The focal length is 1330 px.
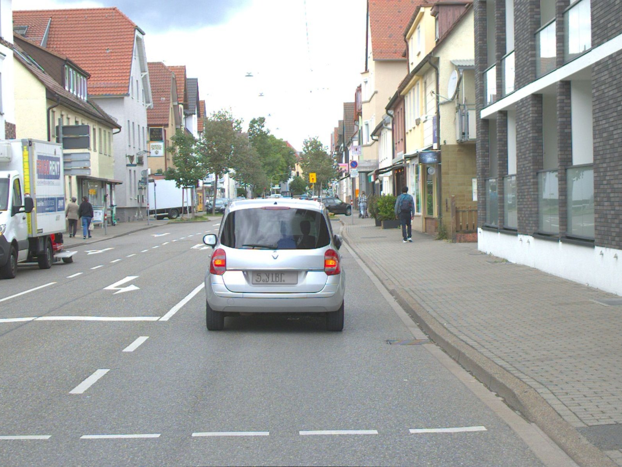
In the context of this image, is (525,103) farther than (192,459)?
Yes

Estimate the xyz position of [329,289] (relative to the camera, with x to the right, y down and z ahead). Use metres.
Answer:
(0.21, 0.63, 14.99)

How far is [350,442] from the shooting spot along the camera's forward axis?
324 inches

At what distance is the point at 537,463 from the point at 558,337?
6168 mm

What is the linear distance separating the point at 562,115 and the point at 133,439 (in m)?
19.0

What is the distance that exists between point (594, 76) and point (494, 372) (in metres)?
11.7

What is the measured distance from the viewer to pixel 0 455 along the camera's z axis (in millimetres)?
7960

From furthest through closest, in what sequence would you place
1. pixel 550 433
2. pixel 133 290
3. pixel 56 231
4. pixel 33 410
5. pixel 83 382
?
pixel 56 231 > pixel 133 290 > pixel 83 382 > pixel 33 410 > pixel 550 433

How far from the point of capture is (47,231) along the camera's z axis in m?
29.2

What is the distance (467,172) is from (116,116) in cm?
3312

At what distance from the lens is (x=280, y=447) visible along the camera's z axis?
8136 millimetres

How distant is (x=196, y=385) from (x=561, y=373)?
9.83 ft

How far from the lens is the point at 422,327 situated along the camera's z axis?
54.3 feet

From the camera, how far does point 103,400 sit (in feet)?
34.1

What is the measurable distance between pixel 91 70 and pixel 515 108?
1680 inches

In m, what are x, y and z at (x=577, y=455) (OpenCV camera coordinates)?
(1.53, 1.27, 7.70)

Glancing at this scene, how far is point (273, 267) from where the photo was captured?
14955 millimetres

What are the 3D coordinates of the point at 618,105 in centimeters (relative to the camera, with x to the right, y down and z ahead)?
(435, -180, 1889)

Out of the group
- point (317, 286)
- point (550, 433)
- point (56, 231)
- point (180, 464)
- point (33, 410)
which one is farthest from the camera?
point (56, 231)

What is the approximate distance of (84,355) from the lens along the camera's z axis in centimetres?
1330

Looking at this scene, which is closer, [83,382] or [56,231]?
[83,382]

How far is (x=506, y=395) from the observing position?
10.4 meters

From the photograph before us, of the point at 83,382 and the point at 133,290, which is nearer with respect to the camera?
the point at 83,382
